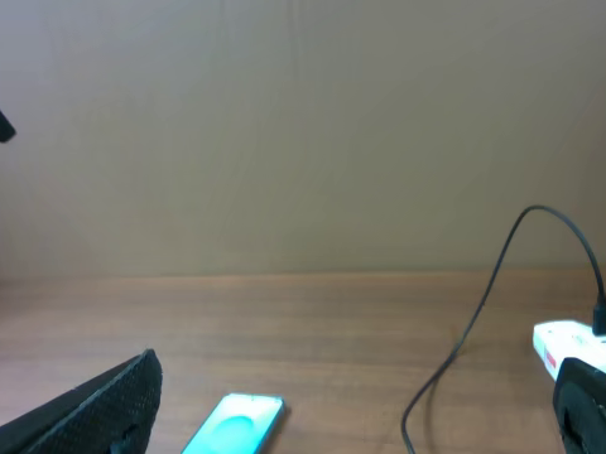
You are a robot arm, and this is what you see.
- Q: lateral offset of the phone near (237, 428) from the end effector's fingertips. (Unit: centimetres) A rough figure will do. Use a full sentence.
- The left/right gap between the gripper fingers and the phone near (237, 428) measures 11 centimetres left.
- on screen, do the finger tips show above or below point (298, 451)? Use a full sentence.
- The finger tips appear above point (298, 451) in the camera image.
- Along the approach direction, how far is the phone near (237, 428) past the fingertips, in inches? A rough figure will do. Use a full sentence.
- The approach depth from the fingertips to the phone near (237, 428) is about 7 inches.
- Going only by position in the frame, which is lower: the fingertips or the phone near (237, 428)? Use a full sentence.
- In the frame, the phone near (237, 428) appears lower than the fingertips.
